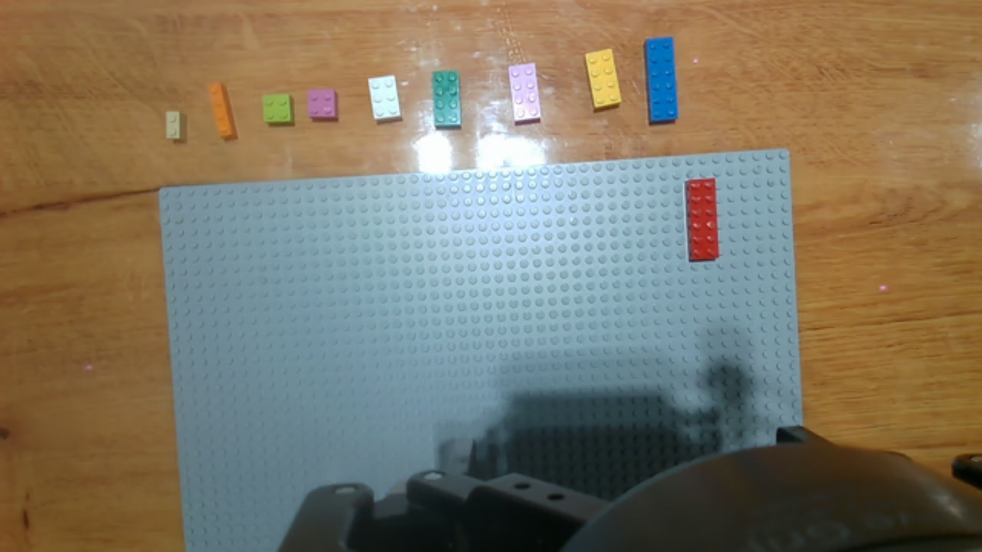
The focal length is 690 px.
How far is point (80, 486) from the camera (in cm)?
43.1
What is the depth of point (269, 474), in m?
0.43
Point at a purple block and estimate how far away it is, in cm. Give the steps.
Location: (523, 77)
Endpoints: (521, 64), (528, 122)
Apparent span = √((528 - 521)² + (122 - 64)²) = 58 px
Actual span ≈ 3.5 cm
Distance from the camera = focal length · actual span / apparent span = 690 · 3.5 / 58 = 41.6 cm
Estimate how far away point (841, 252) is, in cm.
42.5
